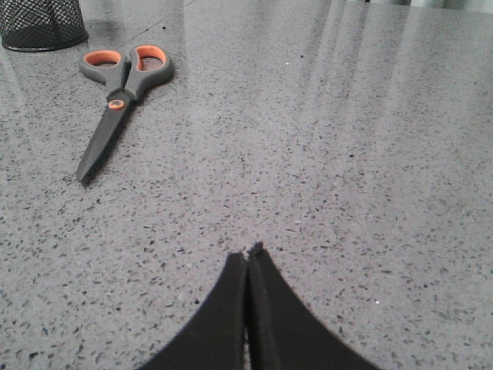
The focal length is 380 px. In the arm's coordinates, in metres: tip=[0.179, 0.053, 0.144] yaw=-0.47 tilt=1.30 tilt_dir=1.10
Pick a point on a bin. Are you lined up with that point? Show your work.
Bin: pixel (42, 23)
Where the gripper would land if lowered vertically: (252, 345)
Offset right in the picture ≈ -0.191 m
Offset up in the picture ≈ 0.307 m
Picture right, in the arm's axes = (cos(yaw), sin(yaw)) = (cos(-0.47), sin(-0.47)) = (0.892, -0.453)
Picture up, in the arm's axes = (-sin(yaw), cos(yaw)) = (0.453, 0.892)
Move = offset right × picture right + offset up × picture up = -0.191 × (0.892, -0.453) + 0.307 × (0.453, 0.892) = (-0.031, 0.360) m
Goal = tip + move = (0.179, 0.053) + (-0.031, 0.360) = (0.148, 0.413) m
Distance to move = √((-0.031)² + 0.360²) = 0.361 m
Lined up (within 0.02 m)? 0.361 ≥ 0.02, so no
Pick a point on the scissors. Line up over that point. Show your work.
Scissors: pixel (117, 96)
Where the gripper would land if lowered vertically: (252, 345)
Offset right in the picture ≈ -0.095 m
Offset up in the picture ≈ 0.189 m
Picture right, in the arm's axes = (cos(yaw), sin(yaw)) = (cos(-0.47), sin(-0.47)) = (0.892, -0.453)
Picture up, in the arm's axes = (-sin(yaw), cos(yaw)) = (0.453, 0.892)
Move = offset right × picture right + offset up × picture up = -0.095 × (0.892, -0.453) + 0.189 × (0.453, 0.892) = (0.001, 0.212) m
Goal = tip + move = (0.179, 0.053) + (0.001, 0.212) = (0.180, 0.265) m
Distance to move = √(0.001² + 0.212²) = 0.212 m
Lined up before the move (within 0.02 m)? 0.212 ≥ 0.02, so no
